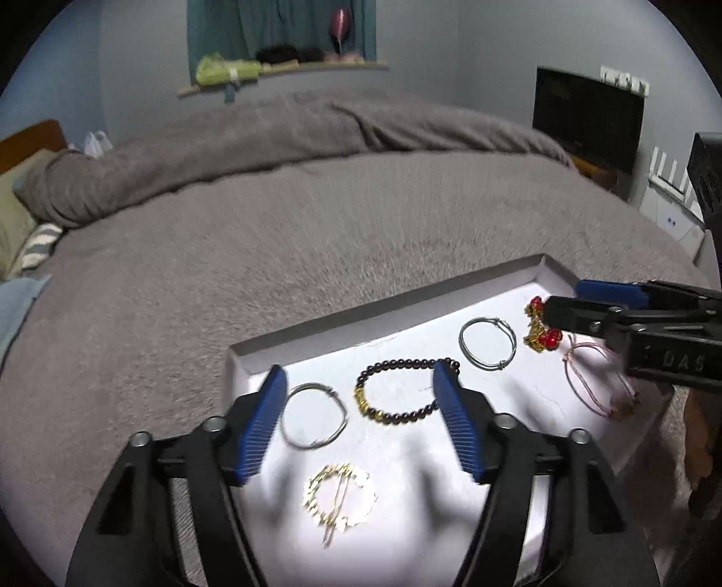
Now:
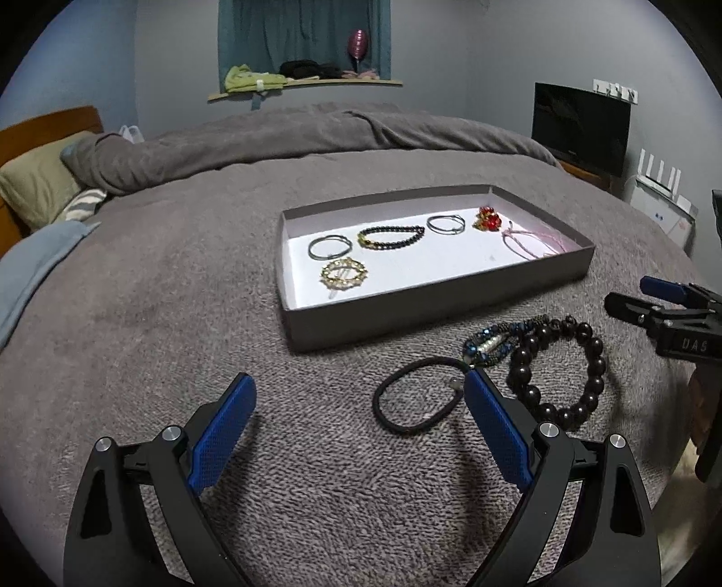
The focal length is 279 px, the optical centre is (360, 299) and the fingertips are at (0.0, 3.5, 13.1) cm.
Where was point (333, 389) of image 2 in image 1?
out of view
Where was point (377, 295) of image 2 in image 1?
out of view
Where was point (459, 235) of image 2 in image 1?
[508, 366]
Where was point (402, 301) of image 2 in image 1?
out of view
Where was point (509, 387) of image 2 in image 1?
out of view
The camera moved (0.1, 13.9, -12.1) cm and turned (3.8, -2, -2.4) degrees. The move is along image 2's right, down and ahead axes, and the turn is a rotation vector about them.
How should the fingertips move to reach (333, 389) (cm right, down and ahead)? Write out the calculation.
In image 1: out of view, so can't triangulate
Depth ≈ 14.6 cm
Right of the camera ≈ -1.5 cm
Down from the camera ≈ 4.9 cm
Offset = (right, down, depth) - fingertips = (-1.5, 4.9, 14.6) - (0.0, 3.5, 13.1) = (-1.5, 1.4, 1.5) cm
Would the fingertips close on that exact spot? no
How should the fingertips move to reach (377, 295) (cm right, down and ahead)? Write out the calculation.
In image 1: out of view, so can't triangulate
Depth ≈ 15.8 cm
Right of the camera = (x - centre x) × depth / focal length = (377 - 360) × 15.8 / 279 = 1.0 cm
Down from the camera = (y - centre y) × depth / focal length = (295 - 299) × 15.8 / 279 = -0.2 cm
Offset = (right, down, depth) - fingertips = (1.0, -0.2, 15.8) - (0.0, 3.5, 13.1) = (1.0, -3.7, 2.7) cm
Would the fingertips close on that exact spot? no
